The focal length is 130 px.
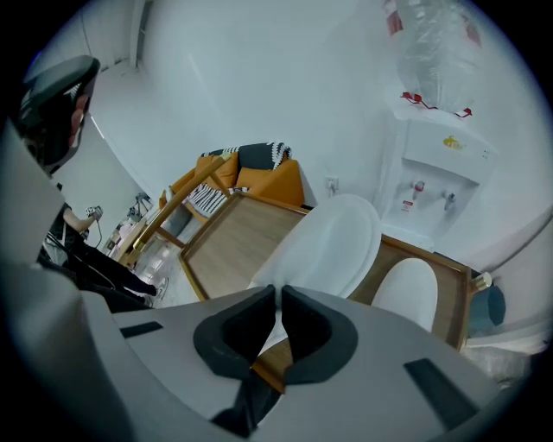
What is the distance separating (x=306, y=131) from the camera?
63.7 centimetres

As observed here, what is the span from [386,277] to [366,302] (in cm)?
5.2

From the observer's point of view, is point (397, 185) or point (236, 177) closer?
point (397, 185)

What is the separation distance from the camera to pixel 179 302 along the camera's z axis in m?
1.10

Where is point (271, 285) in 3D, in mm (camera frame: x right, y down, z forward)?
(-7, 54, 107)

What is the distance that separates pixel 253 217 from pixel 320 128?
597 millimetres

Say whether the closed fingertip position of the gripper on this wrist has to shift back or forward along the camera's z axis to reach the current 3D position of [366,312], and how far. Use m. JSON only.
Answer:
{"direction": "back", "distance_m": 0.047}

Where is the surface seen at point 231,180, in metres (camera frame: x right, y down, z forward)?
(-0.433, -0.380, 1.100)

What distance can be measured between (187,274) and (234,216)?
0.689 feet

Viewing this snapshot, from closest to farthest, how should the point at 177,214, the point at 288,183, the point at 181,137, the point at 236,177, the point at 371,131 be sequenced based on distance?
the point at 371,131
the point at 288,183
the point at 236,177
the point at 177,214
the point at 181,137

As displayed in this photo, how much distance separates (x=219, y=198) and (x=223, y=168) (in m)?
0.29

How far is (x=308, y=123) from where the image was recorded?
0.59 metres

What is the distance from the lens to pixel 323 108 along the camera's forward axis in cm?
48.5

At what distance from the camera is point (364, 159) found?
55.1 centimetres

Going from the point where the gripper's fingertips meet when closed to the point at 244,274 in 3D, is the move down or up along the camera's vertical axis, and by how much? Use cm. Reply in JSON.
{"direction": "down", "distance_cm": 5.6}

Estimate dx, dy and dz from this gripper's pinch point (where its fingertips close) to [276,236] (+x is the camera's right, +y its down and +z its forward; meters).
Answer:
(-0.001, -0.022, 0.184)

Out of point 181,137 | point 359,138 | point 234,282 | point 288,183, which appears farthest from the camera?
point 181,137

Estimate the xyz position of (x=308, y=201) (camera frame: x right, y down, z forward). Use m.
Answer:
(0.248, -0.182, 1.075)

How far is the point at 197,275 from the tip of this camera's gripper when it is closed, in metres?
0.29

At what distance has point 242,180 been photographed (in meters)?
1.01

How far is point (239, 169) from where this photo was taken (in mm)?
1111

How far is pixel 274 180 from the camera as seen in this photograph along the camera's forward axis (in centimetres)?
73.5

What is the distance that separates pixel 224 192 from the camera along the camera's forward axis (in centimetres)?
42.5

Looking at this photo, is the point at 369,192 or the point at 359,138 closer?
the point at 359,138

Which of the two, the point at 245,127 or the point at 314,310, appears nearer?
the point at 314,310

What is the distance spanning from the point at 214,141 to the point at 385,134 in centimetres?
151.8

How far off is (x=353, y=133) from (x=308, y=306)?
713 mm
